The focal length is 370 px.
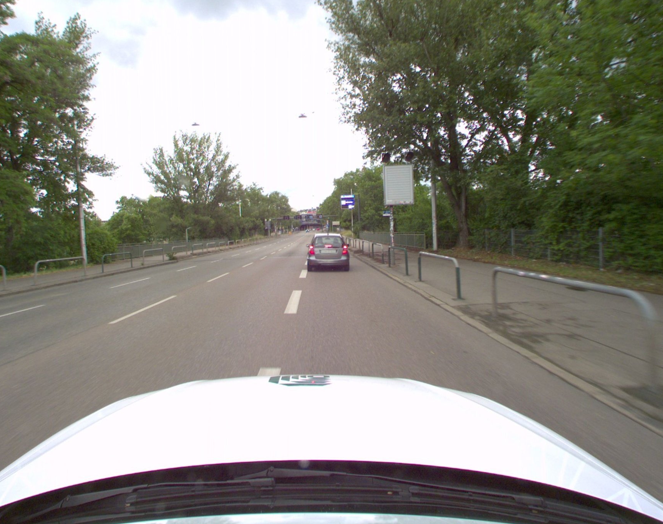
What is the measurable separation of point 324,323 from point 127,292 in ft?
23.2

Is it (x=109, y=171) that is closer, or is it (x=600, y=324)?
(x=600, y=324)

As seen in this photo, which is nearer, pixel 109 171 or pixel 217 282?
pixel 217 282

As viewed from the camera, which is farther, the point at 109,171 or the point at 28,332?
the point at 109,171

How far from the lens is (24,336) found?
18.4 feet

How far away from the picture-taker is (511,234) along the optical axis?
674 inches

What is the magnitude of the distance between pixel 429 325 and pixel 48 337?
6.07m

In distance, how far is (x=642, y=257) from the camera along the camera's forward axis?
1042cm

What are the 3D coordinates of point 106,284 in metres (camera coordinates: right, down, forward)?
(-8.15, 0.83, 12.74)

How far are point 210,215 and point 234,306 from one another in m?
46.8

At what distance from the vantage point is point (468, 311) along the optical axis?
23.6 feet

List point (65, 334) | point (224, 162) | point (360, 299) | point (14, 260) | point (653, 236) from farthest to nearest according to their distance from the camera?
point (224, 162) > point (14, 260) > point (653, 236) > point (360, 299) > point (65, 334)

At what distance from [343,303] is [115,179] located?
91.0 ft

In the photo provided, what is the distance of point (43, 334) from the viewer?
5.70 metres

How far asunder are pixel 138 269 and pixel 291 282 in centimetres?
1284

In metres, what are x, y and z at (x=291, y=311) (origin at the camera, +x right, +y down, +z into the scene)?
(-0.82, 0.94, 7.34)

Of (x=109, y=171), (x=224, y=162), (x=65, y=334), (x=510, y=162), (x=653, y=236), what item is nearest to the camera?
(x=65, y=334)

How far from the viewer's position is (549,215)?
43.6ft

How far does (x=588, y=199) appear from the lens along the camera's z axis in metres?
12.0

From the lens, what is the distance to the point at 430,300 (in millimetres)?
8632

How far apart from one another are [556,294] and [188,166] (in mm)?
55208

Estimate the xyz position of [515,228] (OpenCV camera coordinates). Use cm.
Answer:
(767, -144, 1665)

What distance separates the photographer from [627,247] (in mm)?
10721
